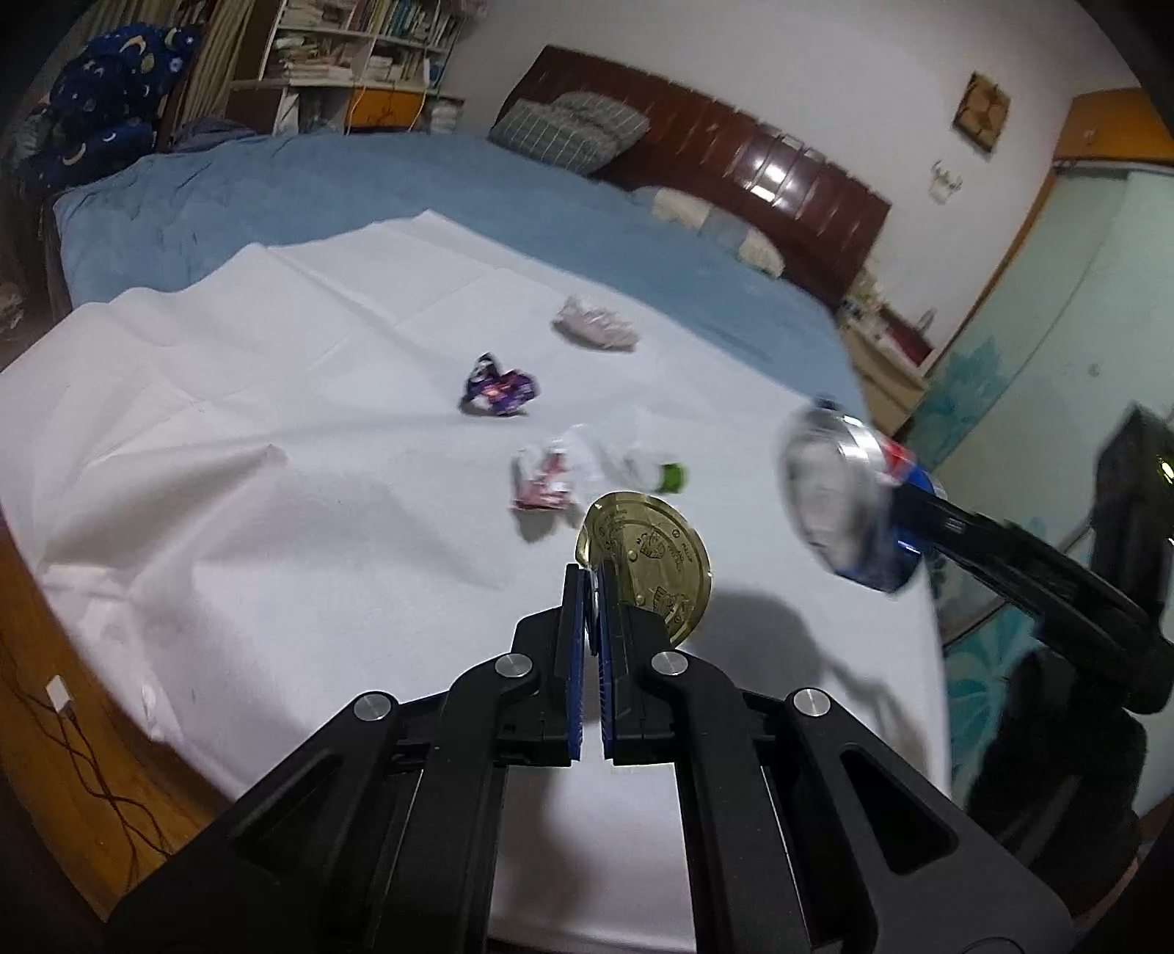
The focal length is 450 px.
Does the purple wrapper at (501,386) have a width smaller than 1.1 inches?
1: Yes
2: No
2
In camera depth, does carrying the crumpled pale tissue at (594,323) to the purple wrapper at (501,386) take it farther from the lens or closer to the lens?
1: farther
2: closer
2
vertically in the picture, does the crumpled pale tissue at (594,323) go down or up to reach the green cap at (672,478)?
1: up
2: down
2
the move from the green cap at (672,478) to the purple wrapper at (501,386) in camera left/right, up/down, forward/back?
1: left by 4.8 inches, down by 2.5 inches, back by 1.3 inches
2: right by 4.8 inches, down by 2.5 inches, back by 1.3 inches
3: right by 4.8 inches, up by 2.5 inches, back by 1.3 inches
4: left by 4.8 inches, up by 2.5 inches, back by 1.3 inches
4
